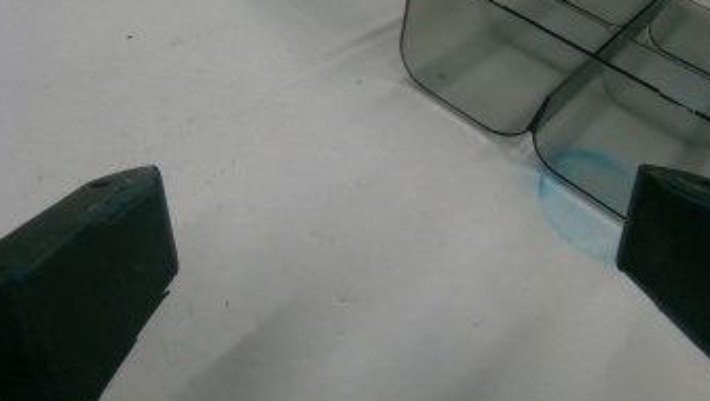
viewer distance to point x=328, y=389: 109 mm.
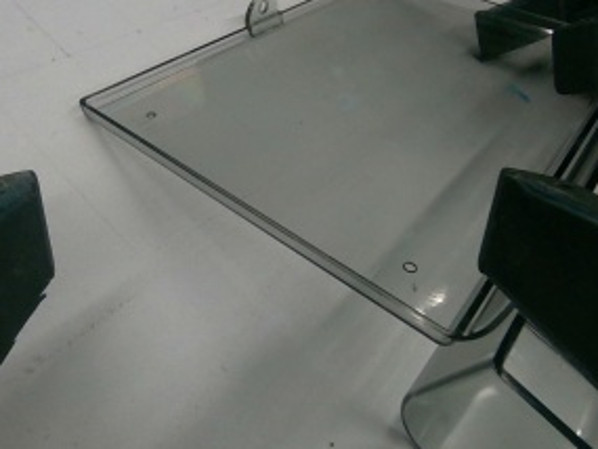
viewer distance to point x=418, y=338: 141 mm.
